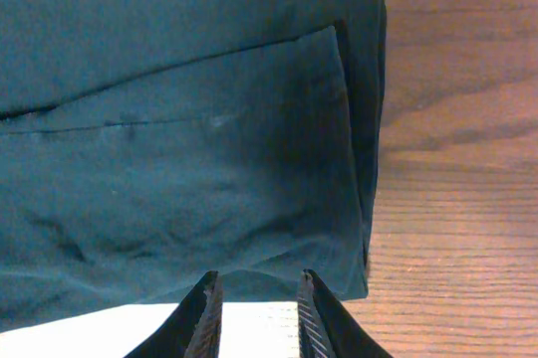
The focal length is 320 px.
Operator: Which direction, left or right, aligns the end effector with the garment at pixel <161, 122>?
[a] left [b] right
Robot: a
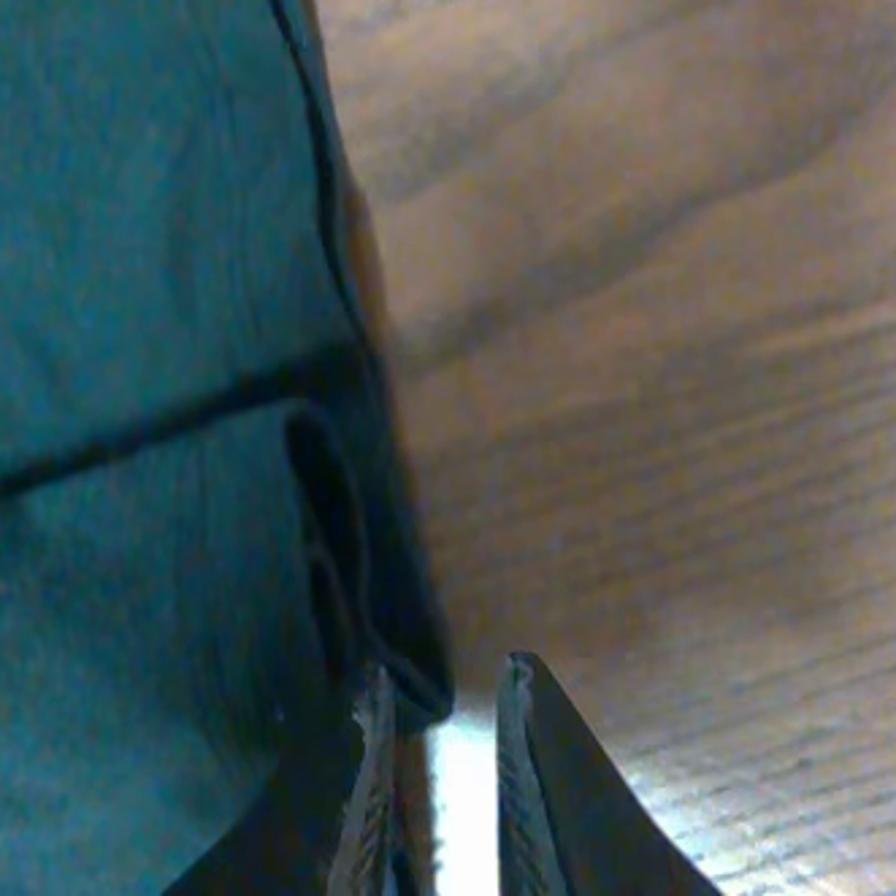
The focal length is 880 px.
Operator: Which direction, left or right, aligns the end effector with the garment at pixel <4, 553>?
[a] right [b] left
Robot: b
